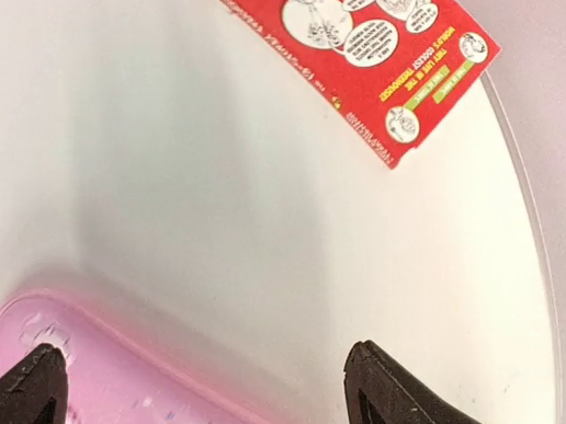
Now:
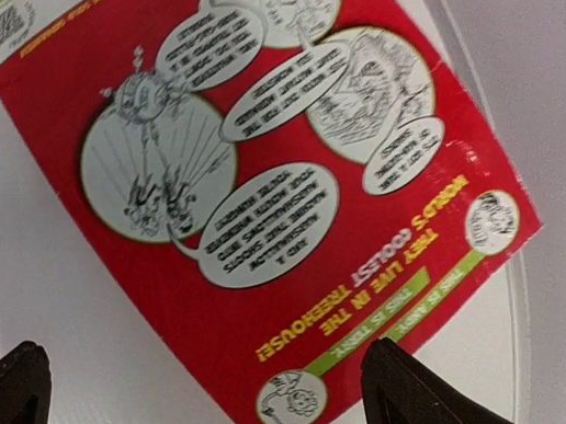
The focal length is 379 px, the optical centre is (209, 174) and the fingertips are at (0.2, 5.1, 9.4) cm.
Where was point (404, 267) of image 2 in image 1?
[435, 63]
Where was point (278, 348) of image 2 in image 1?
[388, 95]
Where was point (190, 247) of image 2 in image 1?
[340, 50]
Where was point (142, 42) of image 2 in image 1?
out of view
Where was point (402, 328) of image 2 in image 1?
[443, 91]
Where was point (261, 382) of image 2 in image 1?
[385, 112]
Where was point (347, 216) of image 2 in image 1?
[403, 40]
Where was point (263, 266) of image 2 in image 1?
[373, 58]
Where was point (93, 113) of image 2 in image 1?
[284, 0]
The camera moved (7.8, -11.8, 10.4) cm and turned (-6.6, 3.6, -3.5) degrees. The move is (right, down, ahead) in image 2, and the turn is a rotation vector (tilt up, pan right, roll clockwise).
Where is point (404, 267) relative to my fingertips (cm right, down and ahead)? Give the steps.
Same point in image 1: (435, 63)
Lens distortion: too large to triangulate
Depth: about 10.6 cm
Right of the camera: about 6.1 cm
Down from the camera: about 2.9 cm
From the fingertips = (right, down, depth) - fingertips = (6.1, 2.9, 10.6) - (0.2, 5.1, 9.4) = (5.9, -2.2, 1.2) cm
If I closed now, would that point be between the fingertips? no
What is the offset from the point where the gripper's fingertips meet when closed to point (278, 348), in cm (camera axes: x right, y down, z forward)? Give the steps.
Same point in image 1: (388, 95)
Lens distortion: too large to triangulate
Depth: about 10.4 cm
Right of the camera: about 2.1 cm
Down from the camera: about 5.2 cm
From the fingertips = (right, down, depth) - fingertips = (2.1, 5.2, 10.4) - (0.2, 5.1, 9.4) = (1.9, 0.1, 1.0) cm
If I closed now, would that point be between the fingertips? maybe
